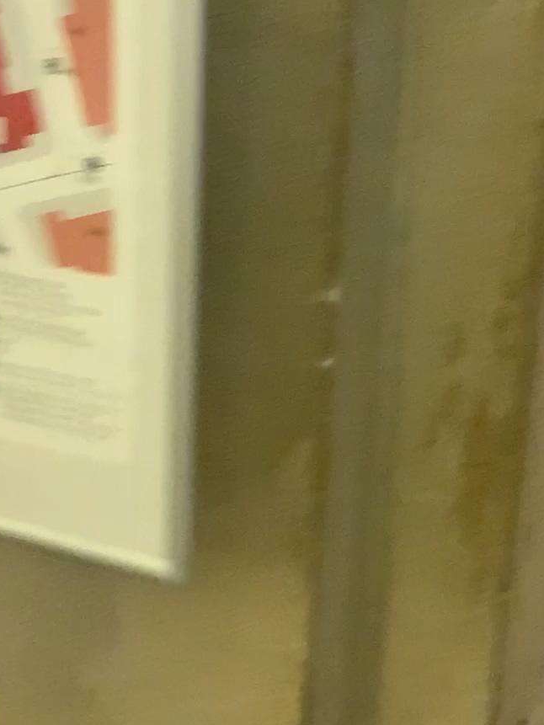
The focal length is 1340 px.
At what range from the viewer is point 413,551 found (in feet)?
5.54

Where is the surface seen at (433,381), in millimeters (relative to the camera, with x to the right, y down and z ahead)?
(195, 23, 1614)

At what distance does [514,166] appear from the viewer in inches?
59.1

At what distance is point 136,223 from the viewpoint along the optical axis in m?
1.14

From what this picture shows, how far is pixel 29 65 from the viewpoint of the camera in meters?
1.16

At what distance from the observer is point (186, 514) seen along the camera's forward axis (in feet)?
5.13

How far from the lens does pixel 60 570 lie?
173 centimetres

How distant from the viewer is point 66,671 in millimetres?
1766

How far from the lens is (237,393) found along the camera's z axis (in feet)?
5.04

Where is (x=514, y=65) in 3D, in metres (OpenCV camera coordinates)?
(0.27, -0.33, 1.47)

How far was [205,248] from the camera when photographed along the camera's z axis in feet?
5.00
